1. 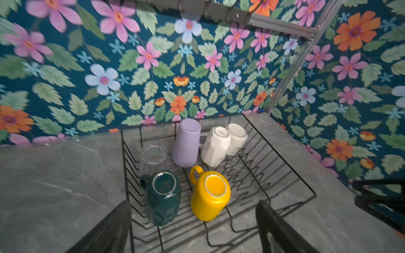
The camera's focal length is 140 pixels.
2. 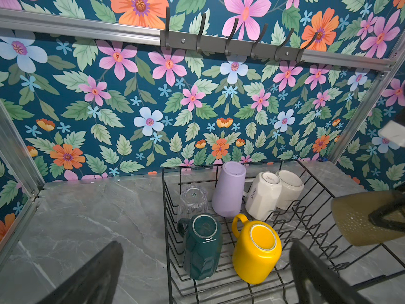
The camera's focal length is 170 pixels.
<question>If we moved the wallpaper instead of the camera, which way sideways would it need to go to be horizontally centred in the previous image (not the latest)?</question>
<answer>left</answer>
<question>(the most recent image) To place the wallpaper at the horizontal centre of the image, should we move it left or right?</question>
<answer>left</answer>
